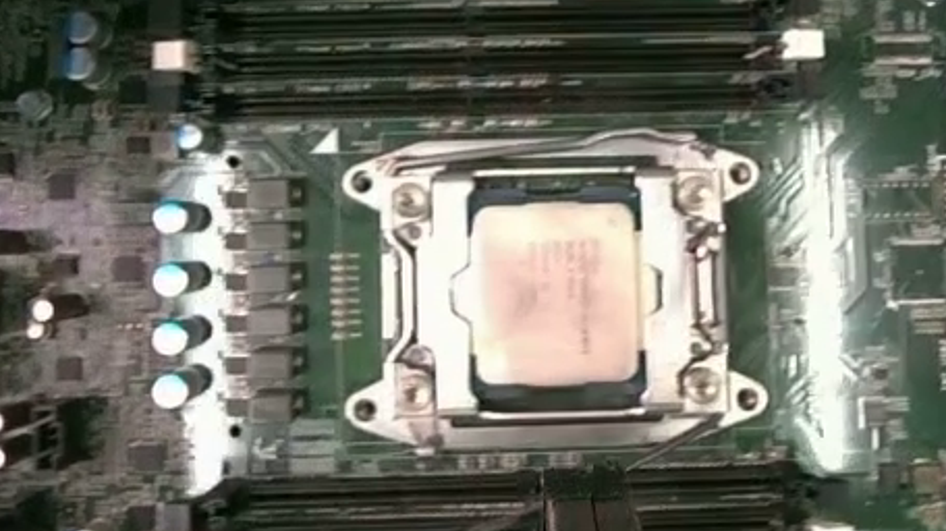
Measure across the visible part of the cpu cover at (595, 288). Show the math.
Actual size ≈ 8.2 cm
Endpoints: (385, 295), (725, 285)
Size in pixels = √((725 - 385)² + (295 - 285)²) = 340 px
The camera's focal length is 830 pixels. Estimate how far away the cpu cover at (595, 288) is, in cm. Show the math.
Depth = focal length · actual size / size in pixels = 830 · 8.2 / 340 = 20.0 cm
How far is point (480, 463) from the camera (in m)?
0.200
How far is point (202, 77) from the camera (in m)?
0.195
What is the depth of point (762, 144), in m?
0.208
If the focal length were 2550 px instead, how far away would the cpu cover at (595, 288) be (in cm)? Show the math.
Depth = focal length · actual size / size in pixels = 2550 · 8.2 / 340 = 61.5 cm
